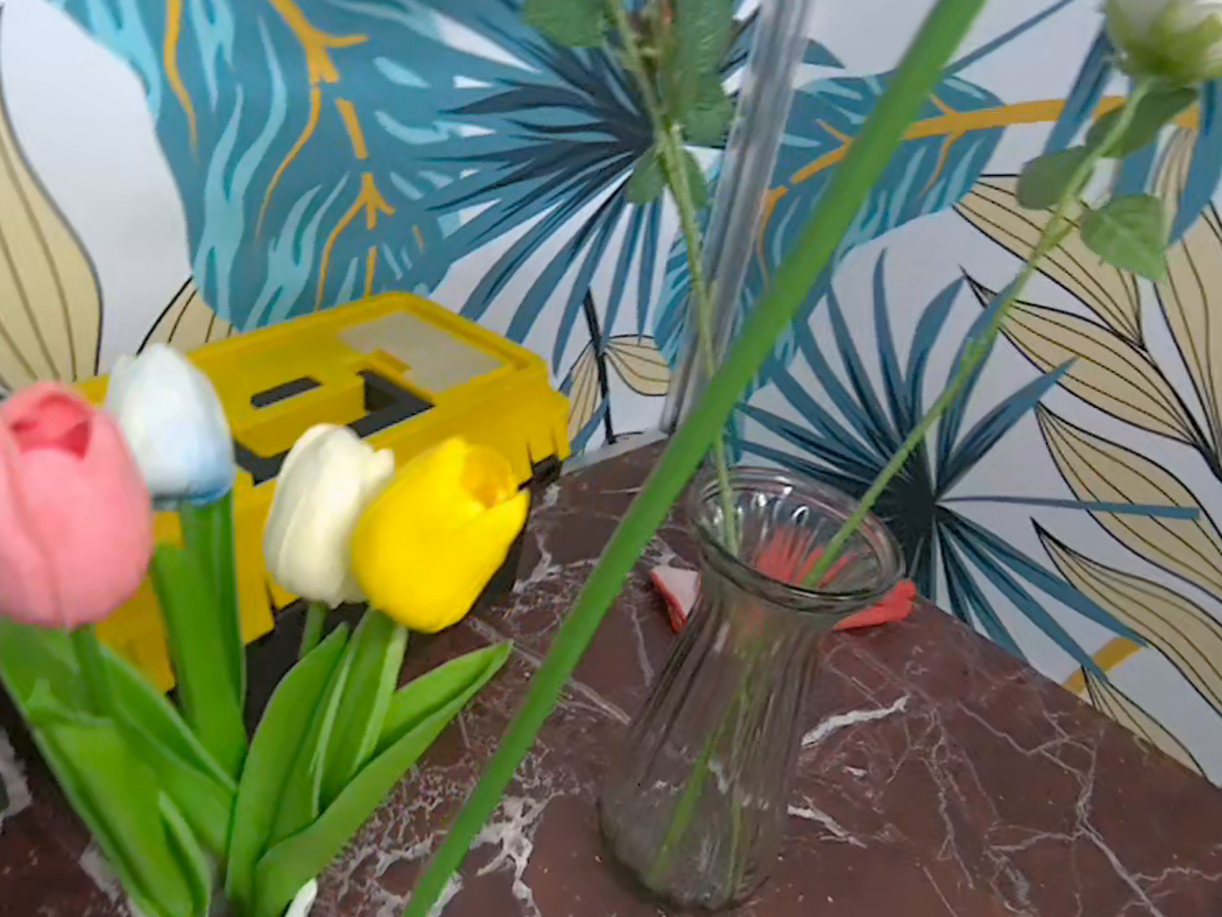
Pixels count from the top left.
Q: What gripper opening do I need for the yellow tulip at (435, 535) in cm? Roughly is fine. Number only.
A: 3
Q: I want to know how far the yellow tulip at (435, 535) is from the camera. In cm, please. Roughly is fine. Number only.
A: 21
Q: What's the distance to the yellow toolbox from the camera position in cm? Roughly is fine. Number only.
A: 57
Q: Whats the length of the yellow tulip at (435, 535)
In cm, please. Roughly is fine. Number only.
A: 4
